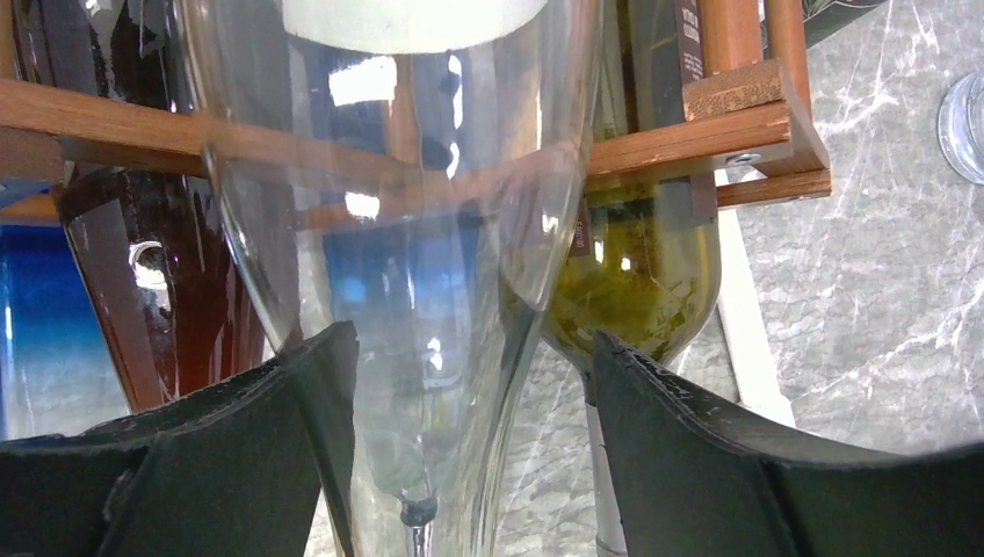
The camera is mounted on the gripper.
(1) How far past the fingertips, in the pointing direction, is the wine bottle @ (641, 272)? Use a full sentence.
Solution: For the fingertips to be even with the wine bottle @ (641, 272), the arm must advance 2.9 cm.
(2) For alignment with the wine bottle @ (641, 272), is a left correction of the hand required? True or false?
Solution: False
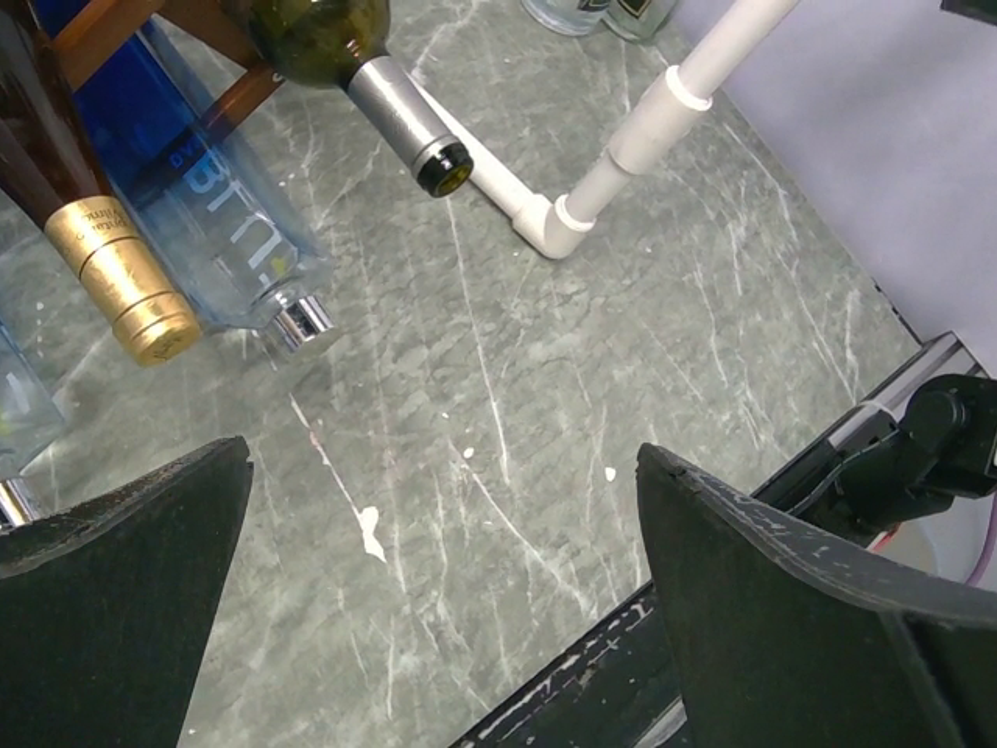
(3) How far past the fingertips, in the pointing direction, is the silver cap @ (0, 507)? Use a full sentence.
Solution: For the fingertips to be even with the silver cap @ (0, 507), the arm must advance 4.1 cm.
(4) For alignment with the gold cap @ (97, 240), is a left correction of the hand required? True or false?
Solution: True
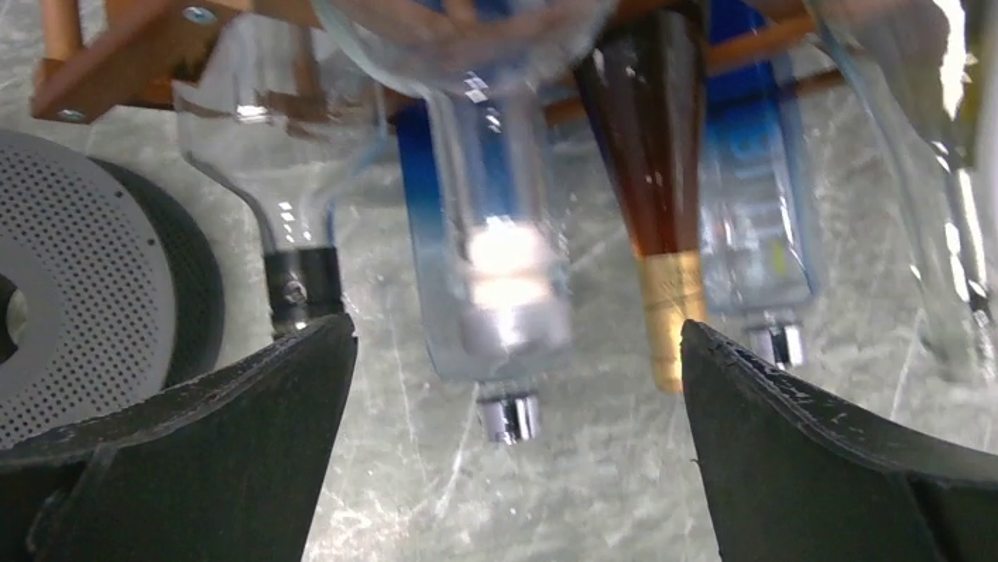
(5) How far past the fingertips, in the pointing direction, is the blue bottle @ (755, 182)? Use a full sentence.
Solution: For the fingertips to be even with the blue bottle @ (755, 182), the arm must advance 19.6 cm.
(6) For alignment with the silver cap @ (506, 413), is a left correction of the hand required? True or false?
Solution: True
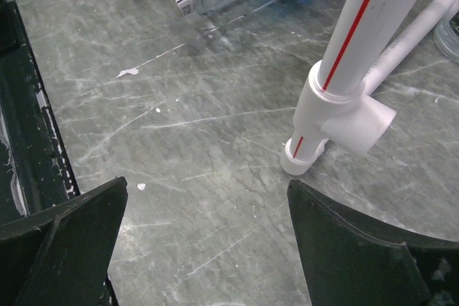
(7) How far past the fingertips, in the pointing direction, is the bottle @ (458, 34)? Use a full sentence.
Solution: For the fingertips to be even with the bottle @ (458, 34), the arm must advance 24.9 cm.
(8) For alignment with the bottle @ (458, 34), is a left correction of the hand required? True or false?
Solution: False
